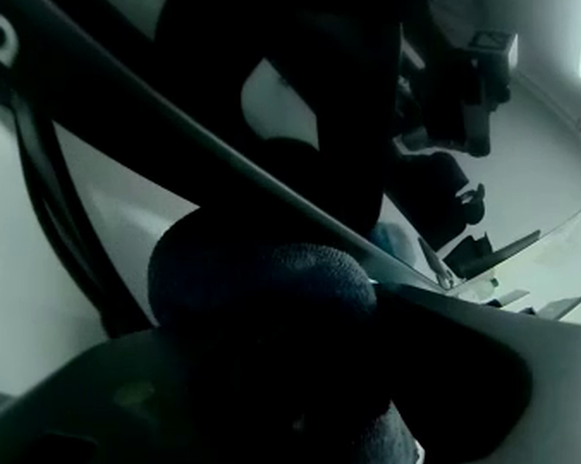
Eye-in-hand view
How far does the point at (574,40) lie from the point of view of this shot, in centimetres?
33.0 cm.
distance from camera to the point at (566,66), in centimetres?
41.2 cm.
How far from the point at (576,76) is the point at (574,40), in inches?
7.4 in.
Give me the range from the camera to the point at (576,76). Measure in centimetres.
44.0 cm.
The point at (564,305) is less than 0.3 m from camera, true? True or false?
False.
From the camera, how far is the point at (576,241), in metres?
1.642 m.
